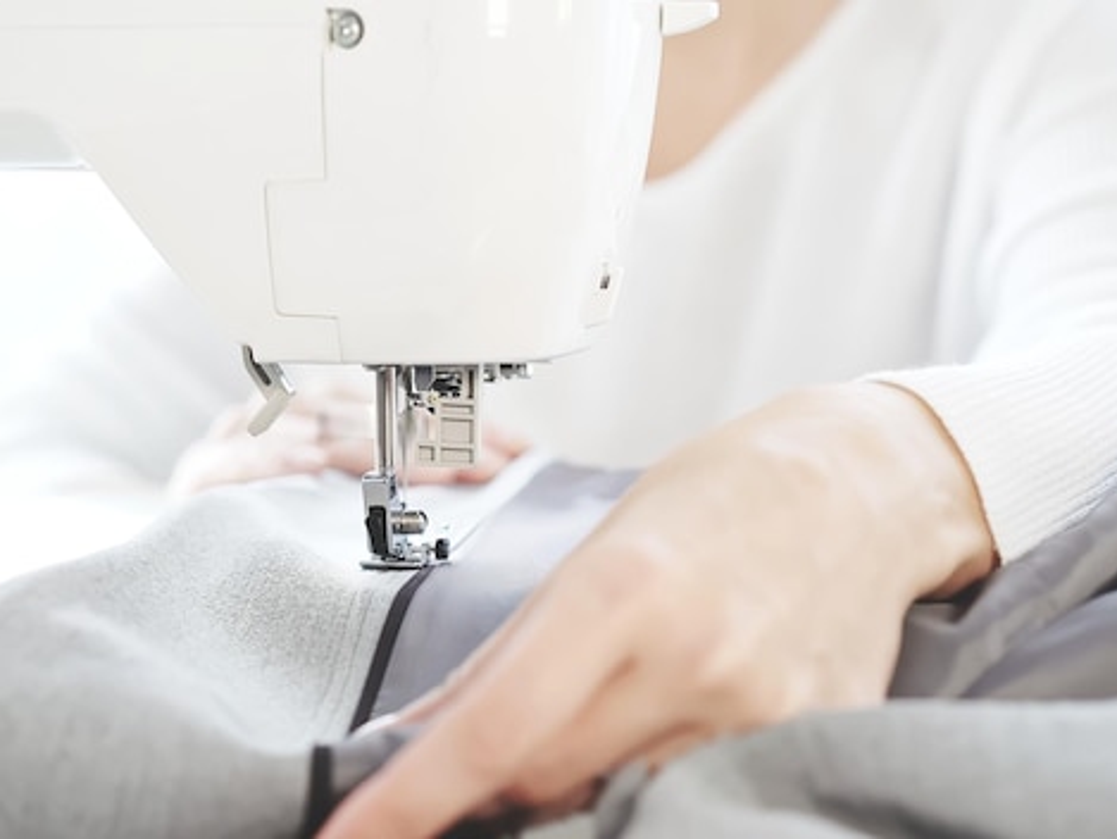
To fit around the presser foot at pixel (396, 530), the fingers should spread 2.2 cm.
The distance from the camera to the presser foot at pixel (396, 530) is 62.8 cm.
